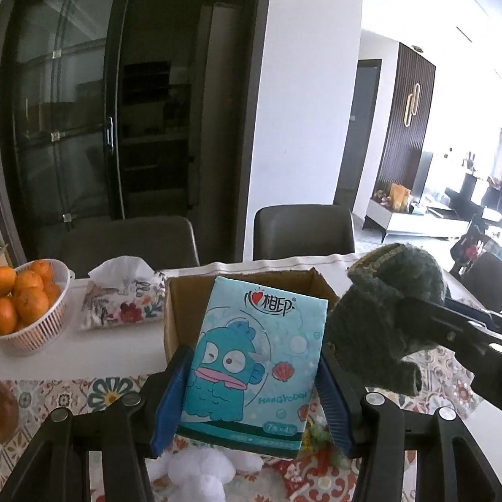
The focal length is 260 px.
is the teal tissue pack @ (251, 376) thinner than 0.8 inches across
Answer in JSON.
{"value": false}
Range to the floral tissue cover @ (136, 300) in inches? Answer in JSON.
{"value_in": 17.8}
In the actual world, the floral tissue cover @ (136, 300) is how far from the teal tissue pack @ (251, 376) in inches? Answer in JSON.
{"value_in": 16.4}
